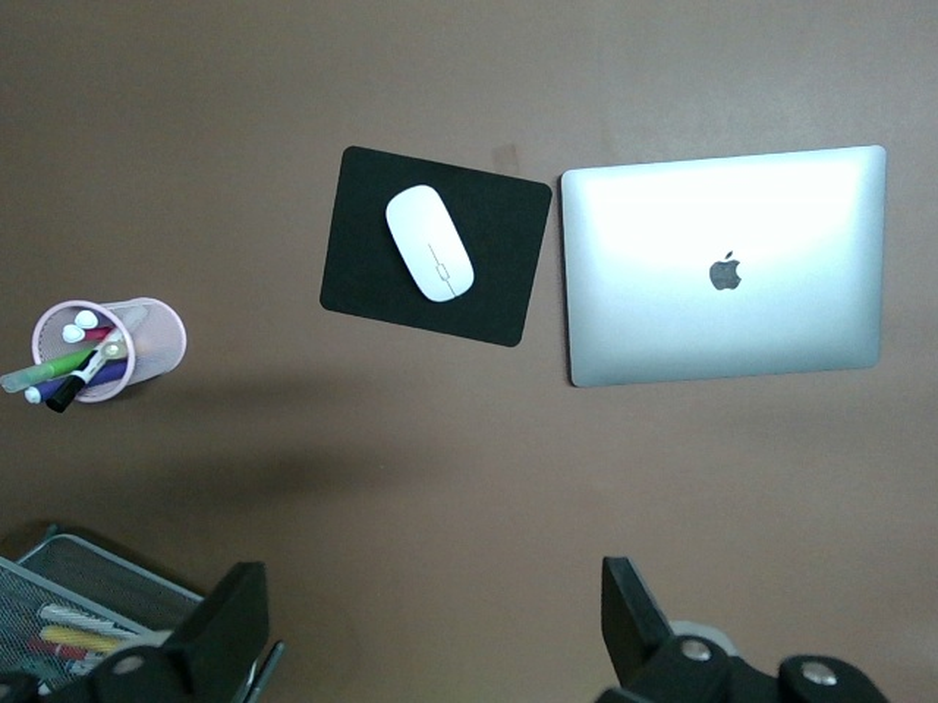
Find the true width of the laptop. (in centimeters)

~20.8 cm

Need to know how long the laptop is before moving on. (in centimeters)

~30.0 cm

depth from camera for the laptop
(in centimeters)

~54.4 cm

